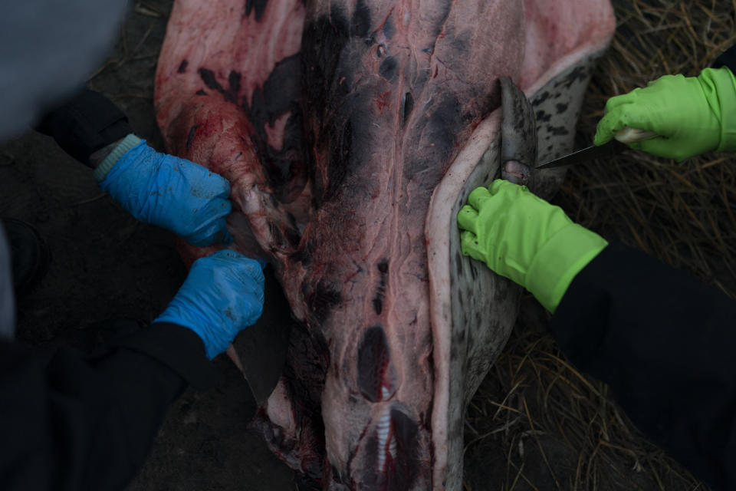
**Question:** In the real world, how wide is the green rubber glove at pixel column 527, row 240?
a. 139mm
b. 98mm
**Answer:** b

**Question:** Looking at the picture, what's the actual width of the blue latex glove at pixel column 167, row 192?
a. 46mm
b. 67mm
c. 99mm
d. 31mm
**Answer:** c

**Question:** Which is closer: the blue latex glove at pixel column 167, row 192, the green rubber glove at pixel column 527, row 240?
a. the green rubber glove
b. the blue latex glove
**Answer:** a

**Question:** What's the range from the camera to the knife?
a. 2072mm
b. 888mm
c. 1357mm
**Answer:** b

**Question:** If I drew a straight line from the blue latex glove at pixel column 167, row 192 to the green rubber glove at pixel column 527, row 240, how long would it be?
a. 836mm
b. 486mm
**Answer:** b

